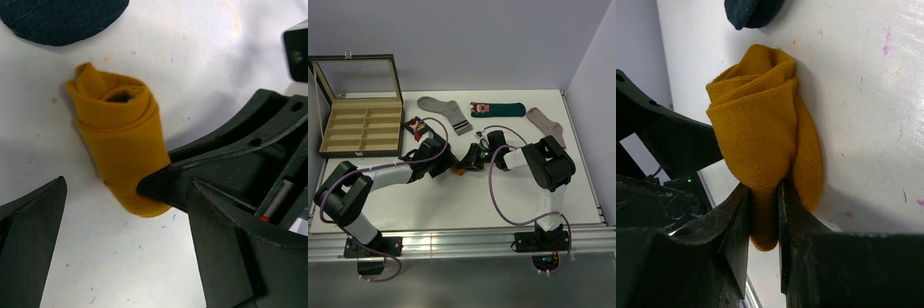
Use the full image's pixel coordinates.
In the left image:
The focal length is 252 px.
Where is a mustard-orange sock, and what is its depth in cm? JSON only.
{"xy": [117, 138], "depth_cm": 14.1}
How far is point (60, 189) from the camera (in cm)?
13.9
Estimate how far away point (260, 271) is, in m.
0.06
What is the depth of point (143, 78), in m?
0.18
